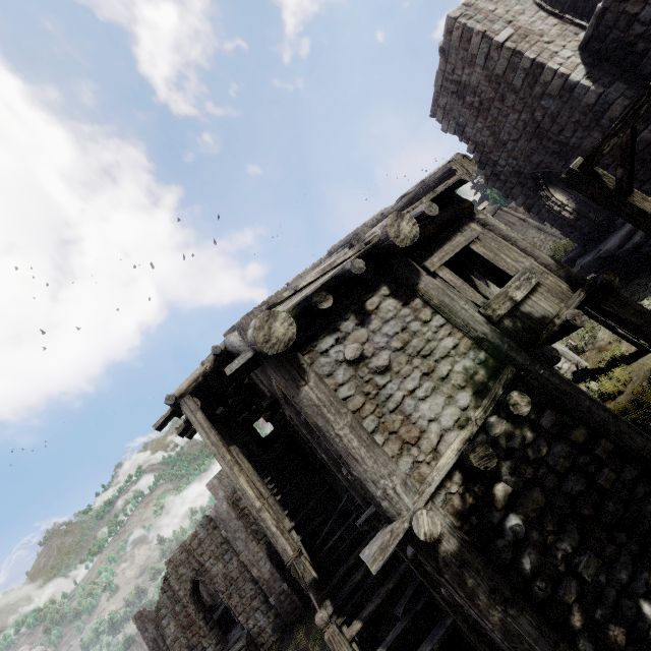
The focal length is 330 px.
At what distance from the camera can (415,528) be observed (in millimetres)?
3547

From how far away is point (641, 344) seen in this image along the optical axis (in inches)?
314

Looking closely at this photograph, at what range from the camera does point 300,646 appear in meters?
15.1

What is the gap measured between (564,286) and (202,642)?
83.8 feet

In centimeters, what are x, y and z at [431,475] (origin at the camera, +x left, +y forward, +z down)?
(-129, 395, 182)

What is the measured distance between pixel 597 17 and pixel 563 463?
13.7 m

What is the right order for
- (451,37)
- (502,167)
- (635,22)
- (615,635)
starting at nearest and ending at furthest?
1. (615,635)
2. (635,22)
3. (451,37)
4. (502,167)

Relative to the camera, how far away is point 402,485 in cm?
388

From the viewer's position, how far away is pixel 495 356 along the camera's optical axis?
4.78 meters

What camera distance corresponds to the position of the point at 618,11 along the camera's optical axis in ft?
31.4

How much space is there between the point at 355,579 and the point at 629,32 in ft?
55.5

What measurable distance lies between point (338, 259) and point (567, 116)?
12.2m

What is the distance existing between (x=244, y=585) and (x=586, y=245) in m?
25.0

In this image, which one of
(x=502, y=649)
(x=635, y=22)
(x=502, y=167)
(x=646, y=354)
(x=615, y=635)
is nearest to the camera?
(x=615, y=635)

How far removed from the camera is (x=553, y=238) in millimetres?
21938

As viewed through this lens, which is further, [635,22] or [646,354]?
[635,22]

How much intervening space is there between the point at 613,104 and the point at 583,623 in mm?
13857

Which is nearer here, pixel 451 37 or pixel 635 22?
pixel 635 22

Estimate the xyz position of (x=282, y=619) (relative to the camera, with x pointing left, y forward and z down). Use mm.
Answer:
(2351, 17703, 16016)

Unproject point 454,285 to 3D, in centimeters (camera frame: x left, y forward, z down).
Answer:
(-220, 557, -69)

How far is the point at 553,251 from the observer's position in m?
21.1

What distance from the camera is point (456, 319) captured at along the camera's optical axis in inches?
198
